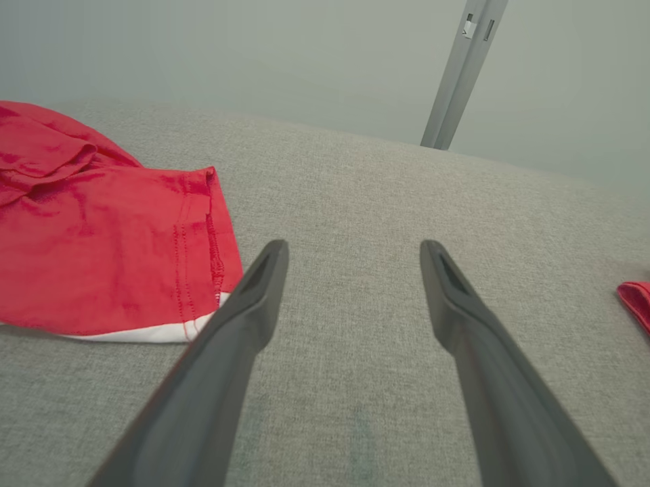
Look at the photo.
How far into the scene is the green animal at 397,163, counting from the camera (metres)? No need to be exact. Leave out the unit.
no green animal visible
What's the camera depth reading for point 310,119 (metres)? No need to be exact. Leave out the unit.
0.69
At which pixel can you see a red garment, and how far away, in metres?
45,223, 0.21 m
